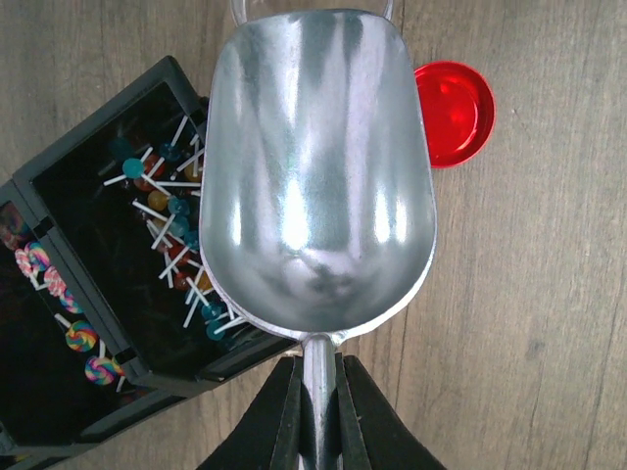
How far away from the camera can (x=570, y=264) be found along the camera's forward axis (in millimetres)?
255

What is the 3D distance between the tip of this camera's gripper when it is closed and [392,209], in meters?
0.047

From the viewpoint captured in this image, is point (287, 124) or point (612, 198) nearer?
point (287, 124)

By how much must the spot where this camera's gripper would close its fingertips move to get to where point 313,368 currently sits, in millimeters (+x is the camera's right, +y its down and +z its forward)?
(-1, -8, -17)

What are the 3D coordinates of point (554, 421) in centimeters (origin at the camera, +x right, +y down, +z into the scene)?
(17.1, 13.2, 27.4)

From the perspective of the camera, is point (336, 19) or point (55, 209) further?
point (55, 209)

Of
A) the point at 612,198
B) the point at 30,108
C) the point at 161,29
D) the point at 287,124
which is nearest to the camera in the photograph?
the point at 287,124

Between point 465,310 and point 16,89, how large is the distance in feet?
1.244

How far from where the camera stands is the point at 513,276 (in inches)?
10.30

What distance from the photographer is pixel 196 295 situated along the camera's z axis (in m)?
0.281

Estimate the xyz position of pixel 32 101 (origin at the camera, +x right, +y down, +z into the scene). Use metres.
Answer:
(-0.222, -0.107, 0.295)

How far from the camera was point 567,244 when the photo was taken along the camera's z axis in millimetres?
253

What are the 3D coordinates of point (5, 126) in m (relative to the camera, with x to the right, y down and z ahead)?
(-0.249, -0.089, 0.303)

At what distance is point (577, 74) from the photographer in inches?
9.27

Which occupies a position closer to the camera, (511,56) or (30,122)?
(511,56)

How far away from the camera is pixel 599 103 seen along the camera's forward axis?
0.236 metres

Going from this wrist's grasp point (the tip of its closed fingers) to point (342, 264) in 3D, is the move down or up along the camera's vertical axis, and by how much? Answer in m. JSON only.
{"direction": "up", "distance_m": 0.028}

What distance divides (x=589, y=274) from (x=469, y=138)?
0.399 ft

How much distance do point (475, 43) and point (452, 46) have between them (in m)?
0.014

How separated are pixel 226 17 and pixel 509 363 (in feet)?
1.031

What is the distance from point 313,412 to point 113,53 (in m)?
0.305

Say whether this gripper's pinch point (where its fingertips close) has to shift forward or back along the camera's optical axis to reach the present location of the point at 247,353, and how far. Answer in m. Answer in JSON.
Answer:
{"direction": "forward", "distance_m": 0.161}

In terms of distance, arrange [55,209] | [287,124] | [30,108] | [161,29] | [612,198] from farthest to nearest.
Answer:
[30,108], [161,29], [612,198], [55,209], [287,124]

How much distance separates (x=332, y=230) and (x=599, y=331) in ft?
0.830

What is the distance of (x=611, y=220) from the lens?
0.246 metres

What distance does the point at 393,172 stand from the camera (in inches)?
4.18

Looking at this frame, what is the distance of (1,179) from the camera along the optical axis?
1.022 feet
